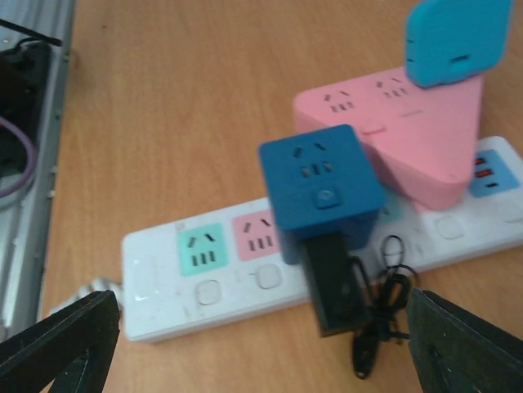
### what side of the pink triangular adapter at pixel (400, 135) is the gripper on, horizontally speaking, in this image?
Left

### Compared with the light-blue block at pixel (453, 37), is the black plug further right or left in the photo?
Left

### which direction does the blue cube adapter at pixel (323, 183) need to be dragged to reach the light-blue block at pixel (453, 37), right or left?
Right

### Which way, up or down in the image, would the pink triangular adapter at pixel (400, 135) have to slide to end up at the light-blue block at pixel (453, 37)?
Up

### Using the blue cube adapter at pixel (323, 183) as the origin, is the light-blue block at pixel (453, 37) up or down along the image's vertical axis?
Up

